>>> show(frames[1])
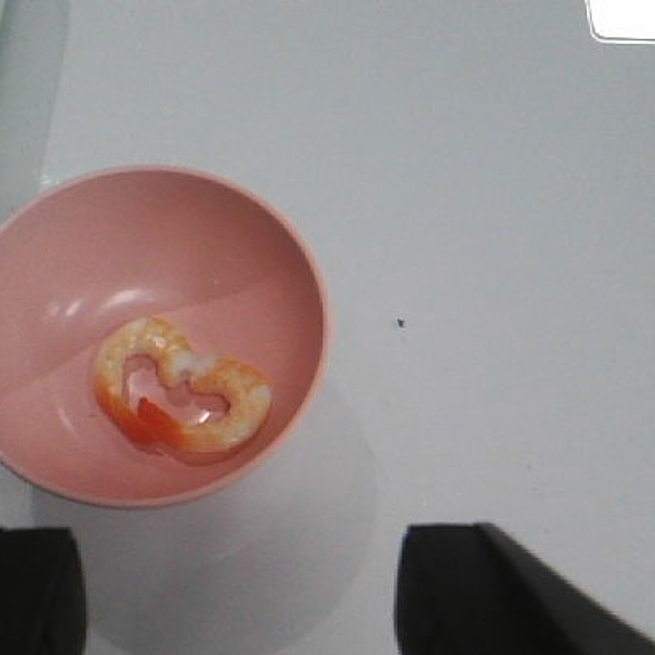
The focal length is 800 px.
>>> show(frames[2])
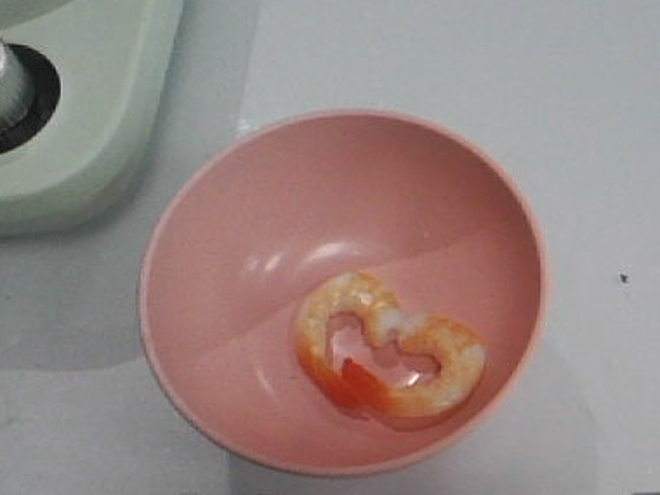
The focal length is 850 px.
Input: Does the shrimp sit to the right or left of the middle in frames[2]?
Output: right
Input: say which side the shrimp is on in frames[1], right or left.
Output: left
